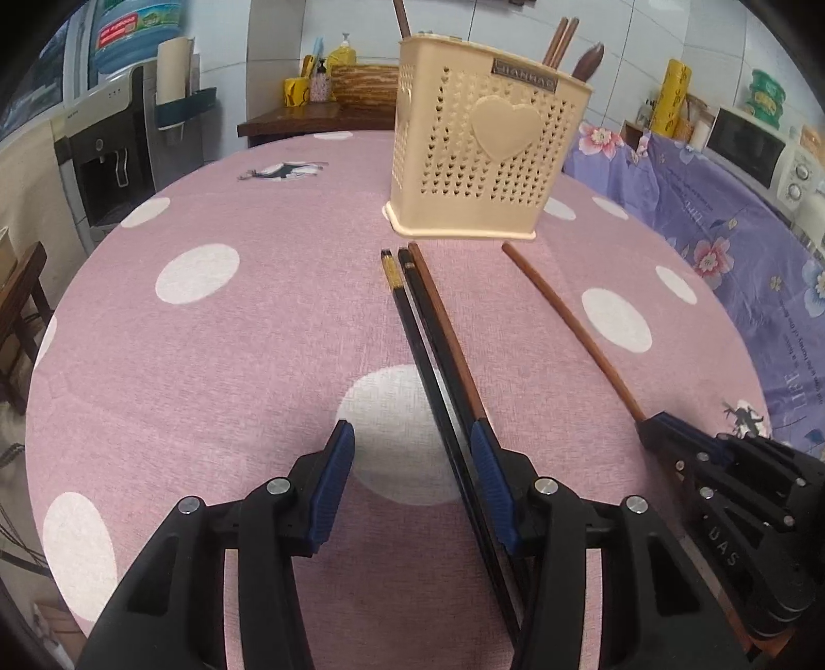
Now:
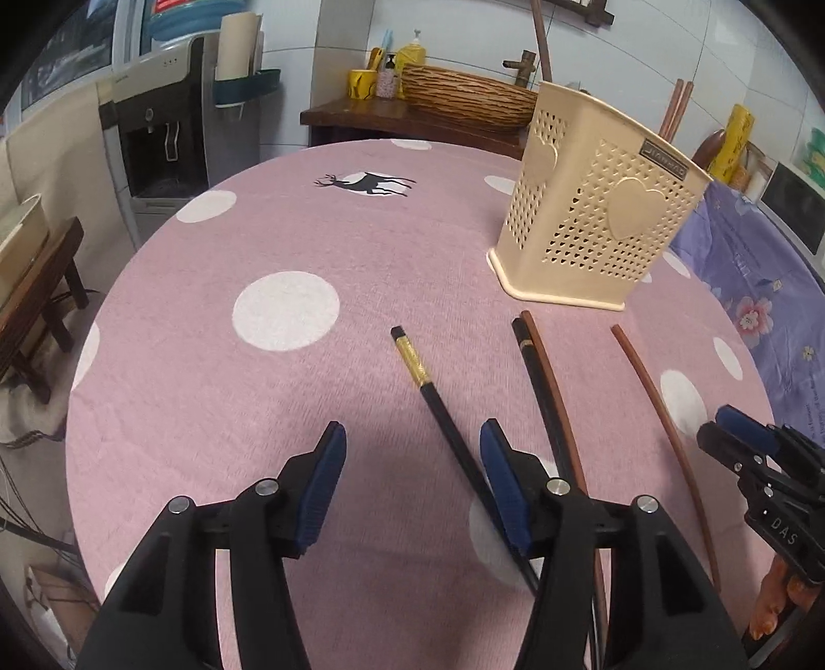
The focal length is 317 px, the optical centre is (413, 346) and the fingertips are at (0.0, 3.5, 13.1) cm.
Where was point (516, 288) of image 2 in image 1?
[406, 227]
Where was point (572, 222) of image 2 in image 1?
[440, 150]
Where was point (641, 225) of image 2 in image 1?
[520, 143]
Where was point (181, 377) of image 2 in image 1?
[112, 338]
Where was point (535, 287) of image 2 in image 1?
[425, 223]
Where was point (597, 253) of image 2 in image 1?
[480, 179]
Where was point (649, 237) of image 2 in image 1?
[536, 156]
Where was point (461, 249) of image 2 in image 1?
[359, 208]
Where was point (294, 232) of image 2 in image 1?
[213, 218]
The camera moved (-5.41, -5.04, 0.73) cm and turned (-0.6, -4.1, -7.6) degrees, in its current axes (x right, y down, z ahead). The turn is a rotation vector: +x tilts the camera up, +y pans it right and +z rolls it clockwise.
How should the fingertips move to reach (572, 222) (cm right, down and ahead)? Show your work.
Same point in image 1: (440, 150)
Lens distortion: too large to triangulate
Estimated depth ≈ 17.5 cm
Right of the camera ≈ 10.3 cm
Down from the camera ≈ -8.0 cm
From the fingertips = (right, down, depth) − fingertips = (10.3, -8.0, 17.5) − (0.0, 3.5, 13.1) = (10.3, -11.5, 4.4) cm
Between the fingers? no
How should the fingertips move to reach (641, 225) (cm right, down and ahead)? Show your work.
Same point in image 1: (520, 143)
Lens distortion: too large to triangulate
Estimated depth ≈ 17.2 cm
Right of the camera ≈ 16.5 cm
Down from the camera ≈ -8.7 cm
From the fingertips = (right, down, depth) − fingertips = (16.5, -8.7, 17.2) − (0.0, 3.5, 13.1) = (16.5, -12.2, 4.1) cm
Between the fingers? no
